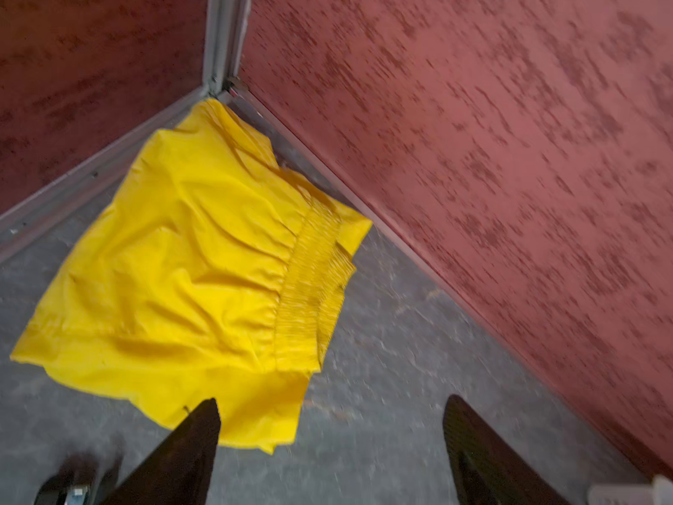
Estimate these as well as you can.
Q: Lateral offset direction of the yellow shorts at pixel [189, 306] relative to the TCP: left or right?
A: Left
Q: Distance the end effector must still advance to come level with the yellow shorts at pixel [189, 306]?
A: 6.7 inches
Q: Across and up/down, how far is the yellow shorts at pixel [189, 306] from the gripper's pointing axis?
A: Left: 5.5 inches / down: 3.4 inches
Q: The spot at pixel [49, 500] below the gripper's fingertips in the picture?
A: Yes
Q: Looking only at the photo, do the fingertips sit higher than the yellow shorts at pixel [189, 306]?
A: No
